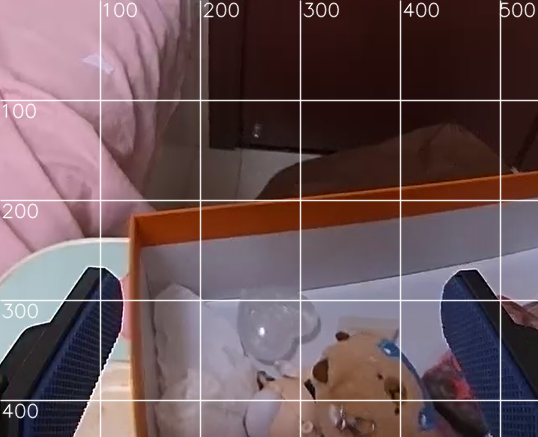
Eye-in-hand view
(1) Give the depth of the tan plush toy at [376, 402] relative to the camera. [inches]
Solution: 6.1
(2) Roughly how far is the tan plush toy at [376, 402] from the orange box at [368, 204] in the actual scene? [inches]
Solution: 3.7
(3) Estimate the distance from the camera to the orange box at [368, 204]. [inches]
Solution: 8.6
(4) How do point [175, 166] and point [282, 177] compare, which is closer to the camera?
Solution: point [282, 177]
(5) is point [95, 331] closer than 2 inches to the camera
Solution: No.
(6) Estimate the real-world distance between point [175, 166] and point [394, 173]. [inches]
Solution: 18.4
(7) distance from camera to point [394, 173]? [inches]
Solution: 31.0
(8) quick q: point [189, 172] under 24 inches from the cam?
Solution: No.
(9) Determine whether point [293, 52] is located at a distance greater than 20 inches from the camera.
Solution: Yes.
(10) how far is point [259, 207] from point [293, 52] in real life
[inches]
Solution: 30.7
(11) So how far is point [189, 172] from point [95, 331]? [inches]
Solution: 38.1
